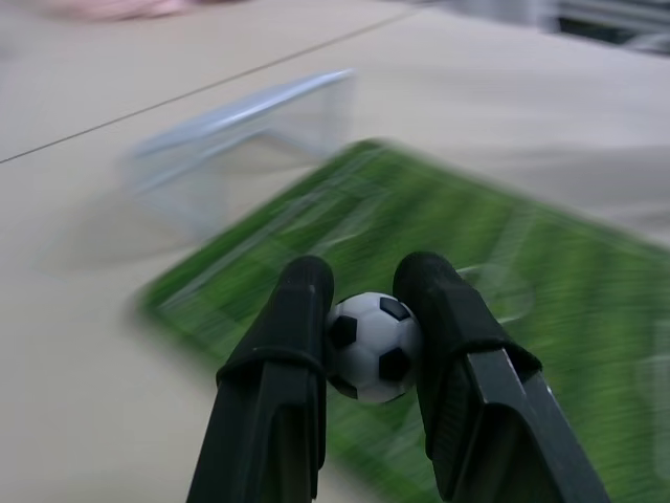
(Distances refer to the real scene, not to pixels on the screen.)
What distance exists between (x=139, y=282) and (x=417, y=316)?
138 mm

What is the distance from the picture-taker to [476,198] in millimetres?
240

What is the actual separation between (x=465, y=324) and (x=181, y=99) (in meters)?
0.33

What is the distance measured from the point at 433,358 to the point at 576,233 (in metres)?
0.19

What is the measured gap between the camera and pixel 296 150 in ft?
0.88

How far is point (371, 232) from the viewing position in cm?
21.1

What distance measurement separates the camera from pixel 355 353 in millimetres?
76

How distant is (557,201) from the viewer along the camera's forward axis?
243 millimetres

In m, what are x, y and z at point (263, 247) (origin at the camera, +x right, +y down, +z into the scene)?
(-0.034, -0.003, 0.197)

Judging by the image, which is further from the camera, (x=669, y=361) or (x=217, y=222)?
(x=217, y=222)

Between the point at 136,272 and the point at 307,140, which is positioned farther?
the point at 307,140

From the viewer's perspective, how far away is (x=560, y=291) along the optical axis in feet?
0.61

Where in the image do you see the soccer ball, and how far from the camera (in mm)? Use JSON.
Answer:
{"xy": [374, 346], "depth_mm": 75}

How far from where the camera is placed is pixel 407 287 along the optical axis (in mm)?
89

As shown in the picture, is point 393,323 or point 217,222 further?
point 217,222

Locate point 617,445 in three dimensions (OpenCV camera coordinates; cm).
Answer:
(9.2, 6.3, 13.3)

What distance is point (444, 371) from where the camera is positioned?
0.217 ft

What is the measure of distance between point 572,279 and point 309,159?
0.16 m
